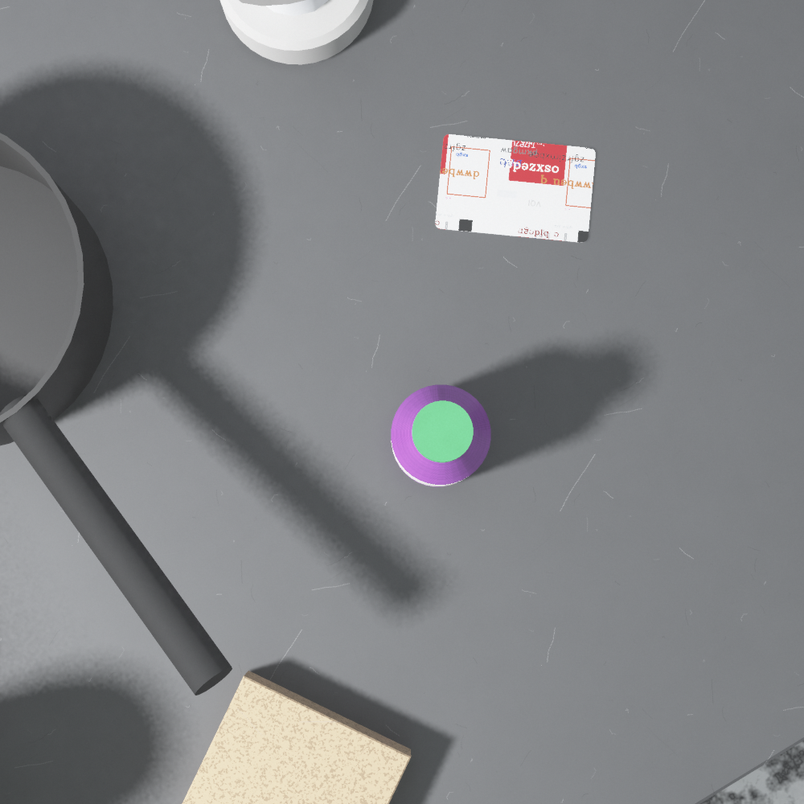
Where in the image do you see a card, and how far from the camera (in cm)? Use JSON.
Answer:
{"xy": [515, 188], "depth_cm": 88.8}

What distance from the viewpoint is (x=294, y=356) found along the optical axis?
0.88m

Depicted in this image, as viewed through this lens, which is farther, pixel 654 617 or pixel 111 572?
pixel 654 617

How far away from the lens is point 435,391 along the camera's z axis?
802 mm

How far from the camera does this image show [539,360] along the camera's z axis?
2.893ft

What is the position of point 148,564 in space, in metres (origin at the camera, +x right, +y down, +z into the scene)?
(-0.123, 0.079, 0.764)

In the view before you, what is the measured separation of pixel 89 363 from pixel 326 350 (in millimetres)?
130

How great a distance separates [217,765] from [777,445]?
352mm

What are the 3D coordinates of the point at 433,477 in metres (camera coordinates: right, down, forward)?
(0.016, 0.038, 0.800)

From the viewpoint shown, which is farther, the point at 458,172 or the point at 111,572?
the point at 458,172

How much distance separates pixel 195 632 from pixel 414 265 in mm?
251

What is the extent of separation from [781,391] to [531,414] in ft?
0.46

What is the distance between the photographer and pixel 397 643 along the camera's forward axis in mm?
871

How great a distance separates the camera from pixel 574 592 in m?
0.87

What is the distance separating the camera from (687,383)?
0.88m

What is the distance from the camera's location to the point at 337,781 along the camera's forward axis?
0.84 m

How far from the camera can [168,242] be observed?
2.908 feet
